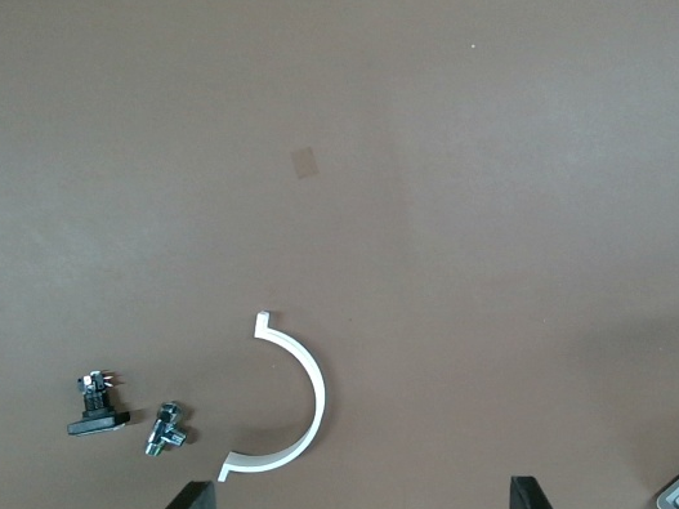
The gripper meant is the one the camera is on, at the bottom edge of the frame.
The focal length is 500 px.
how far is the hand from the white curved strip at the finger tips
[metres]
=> 0.437
